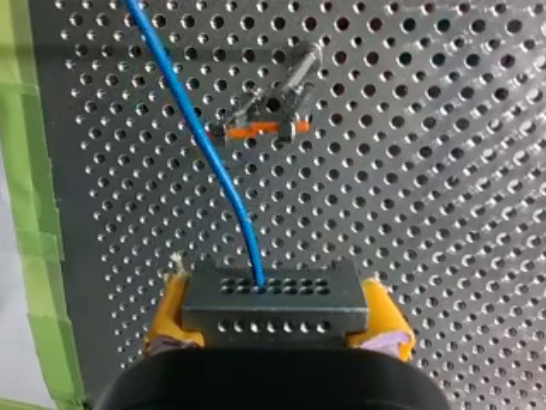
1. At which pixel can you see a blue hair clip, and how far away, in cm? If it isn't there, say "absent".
absent
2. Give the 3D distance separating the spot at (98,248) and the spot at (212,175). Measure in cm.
12.8 cm
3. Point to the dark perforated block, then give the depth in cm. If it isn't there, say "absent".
(272,304), 10.9 cm
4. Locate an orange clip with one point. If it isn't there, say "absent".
(267,125)
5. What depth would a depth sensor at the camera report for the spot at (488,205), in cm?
35.4 cm
